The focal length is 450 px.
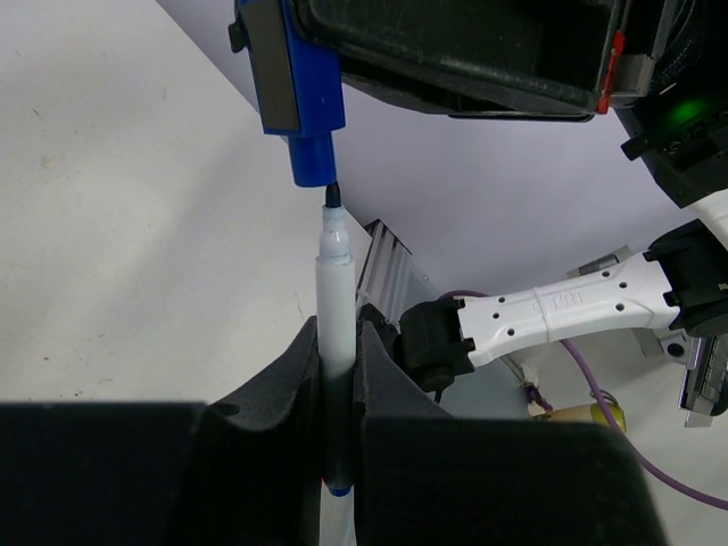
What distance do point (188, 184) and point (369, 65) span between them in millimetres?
414

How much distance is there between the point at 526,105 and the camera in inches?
4.18

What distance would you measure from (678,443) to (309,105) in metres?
1.385

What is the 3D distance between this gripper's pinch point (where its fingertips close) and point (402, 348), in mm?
352

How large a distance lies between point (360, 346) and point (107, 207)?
0.355 metres

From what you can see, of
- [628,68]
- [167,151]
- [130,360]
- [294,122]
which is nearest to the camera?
[294,122]

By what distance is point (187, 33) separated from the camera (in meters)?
0.601

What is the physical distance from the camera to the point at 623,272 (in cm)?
41.8

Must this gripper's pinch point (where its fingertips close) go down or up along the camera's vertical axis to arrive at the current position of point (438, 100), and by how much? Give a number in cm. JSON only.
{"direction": "up", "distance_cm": 6.6}

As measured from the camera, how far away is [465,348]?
438 millimetres

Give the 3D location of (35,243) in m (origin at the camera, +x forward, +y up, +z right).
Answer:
(0.325, 0.024, -0.242)

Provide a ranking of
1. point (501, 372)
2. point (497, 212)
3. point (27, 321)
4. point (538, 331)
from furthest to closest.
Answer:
point (501, 372) → point (497, 212) → point (538, 331) → point (27, 321)

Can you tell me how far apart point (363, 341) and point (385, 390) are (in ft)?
0.105

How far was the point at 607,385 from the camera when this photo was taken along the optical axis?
102.4 centimetres

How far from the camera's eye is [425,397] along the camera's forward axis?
0.084 meters

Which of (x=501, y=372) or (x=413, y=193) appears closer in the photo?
(x=413, y=193)

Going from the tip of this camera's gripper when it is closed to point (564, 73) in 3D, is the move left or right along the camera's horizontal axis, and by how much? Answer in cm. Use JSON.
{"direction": "right", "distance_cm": 5.5}

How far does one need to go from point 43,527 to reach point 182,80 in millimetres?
584

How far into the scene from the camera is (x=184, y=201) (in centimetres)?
45.0

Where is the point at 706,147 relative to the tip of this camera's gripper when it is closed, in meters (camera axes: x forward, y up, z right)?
(0.054, 0.077, 0.165)

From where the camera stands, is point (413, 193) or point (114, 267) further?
point (413, 193)

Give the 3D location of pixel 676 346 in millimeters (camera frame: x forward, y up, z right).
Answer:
(718, -115, 512)

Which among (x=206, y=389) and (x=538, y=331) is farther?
(x=538, y=331)

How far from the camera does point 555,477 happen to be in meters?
0.031

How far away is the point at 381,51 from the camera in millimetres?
78

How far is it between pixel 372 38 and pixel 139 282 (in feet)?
1.181

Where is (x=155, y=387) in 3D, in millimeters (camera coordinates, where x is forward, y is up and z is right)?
(351, -88, -165)
